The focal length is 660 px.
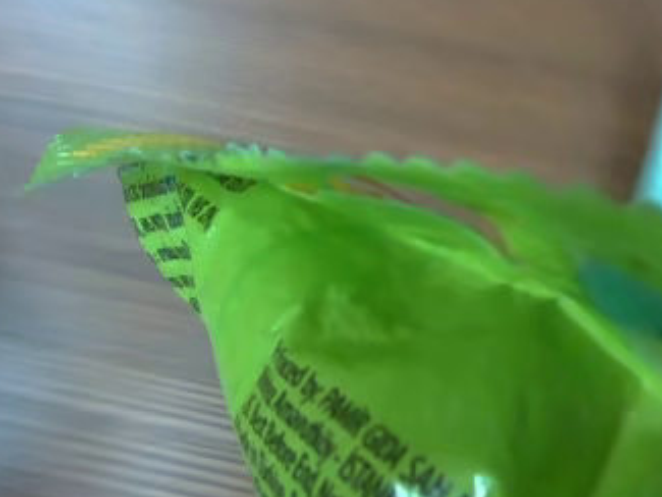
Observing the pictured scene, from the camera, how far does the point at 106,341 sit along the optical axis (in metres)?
0.356

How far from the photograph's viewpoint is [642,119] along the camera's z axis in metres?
0.277

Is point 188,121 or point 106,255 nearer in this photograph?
point 188,121

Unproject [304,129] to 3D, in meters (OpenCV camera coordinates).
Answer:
(-0.011, -0.055, 0.311)

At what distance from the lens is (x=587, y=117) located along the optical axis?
28.2cm

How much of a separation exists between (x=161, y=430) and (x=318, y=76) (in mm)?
201

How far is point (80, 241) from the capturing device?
1.142 ft

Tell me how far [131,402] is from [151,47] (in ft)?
0.591

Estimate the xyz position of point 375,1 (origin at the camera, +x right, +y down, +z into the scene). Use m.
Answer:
(0.020, -0.110, 0.293)

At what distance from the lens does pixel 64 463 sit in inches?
14.82

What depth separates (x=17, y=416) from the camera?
1.237 feet

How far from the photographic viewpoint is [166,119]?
1.068 ft

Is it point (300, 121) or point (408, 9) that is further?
point (300, 121)

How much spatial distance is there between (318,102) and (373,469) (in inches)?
10.06

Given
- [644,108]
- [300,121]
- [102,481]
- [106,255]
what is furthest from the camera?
[102,481]

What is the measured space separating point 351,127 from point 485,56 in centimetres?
6.8

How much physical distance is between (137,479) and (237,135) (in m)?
0.194

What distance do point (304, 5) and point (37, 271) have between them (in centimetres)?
19.2

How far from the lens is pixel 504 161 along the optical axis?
29.4 centimetres

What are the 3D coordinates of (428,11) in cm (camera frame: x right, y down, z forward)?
(4.3, -10.5, 28.9)

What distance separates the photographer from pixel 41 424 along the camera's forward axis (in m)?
0.375

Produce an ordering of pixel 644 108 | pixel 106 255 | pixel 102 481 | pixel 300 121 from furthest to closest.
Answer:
pixel 102 481 → pixel 106 255 → pixel 300 121 → pixel 644 108

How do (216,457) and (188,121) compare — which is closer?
(188,121)
